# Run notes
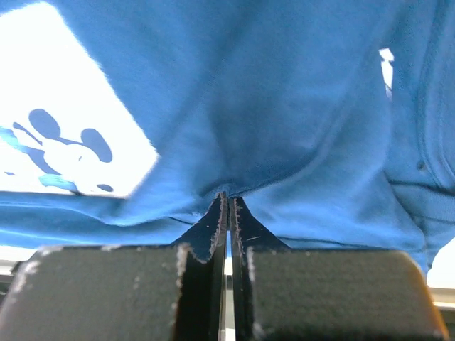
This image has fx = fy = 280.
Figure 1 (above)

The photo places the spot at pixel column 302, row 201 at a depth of 15.7cm.
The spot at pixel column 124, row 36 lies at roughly 12.2cm from the camera.
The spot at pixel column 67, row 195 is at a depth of 21.9cm.
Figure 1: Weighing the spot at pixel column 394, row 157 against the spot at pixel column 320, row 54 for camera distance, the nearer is the spot at pixel column 320, row 54.
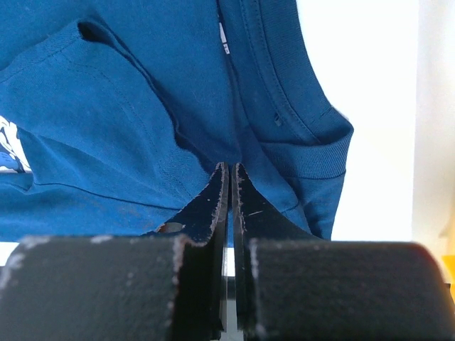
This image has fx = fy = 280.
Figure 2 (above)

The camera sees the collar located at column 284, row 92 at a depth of 15.7cm.
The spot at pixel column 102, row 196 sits 22.8cm from the camera.
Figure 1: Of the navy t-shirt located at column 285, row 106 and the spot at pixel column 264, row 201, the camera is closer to the navy t-shirt located at column 285, row 106.
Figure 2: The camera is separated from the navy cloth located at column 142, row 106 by 17.3cm.
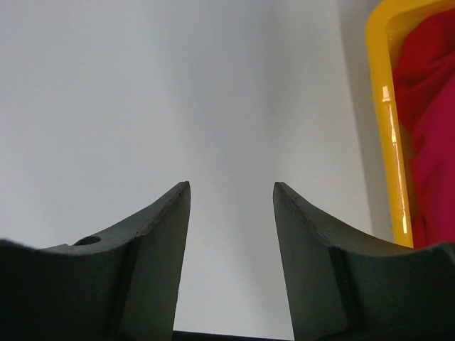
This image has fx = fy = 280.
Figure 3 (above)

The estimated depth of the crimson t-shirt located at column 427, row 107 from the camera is 20.1cm.
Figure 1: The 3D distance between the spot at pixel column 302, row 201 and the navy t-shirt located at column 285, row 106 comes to 5.7cm.
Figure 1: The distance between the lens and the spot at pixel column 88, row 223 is 22.9cm.
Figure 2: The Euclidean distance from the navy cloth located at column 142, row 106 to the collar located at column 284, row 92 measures 8.7cm.
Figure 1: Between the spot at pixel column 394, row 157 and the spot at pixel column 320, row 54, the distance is 6.5cm.
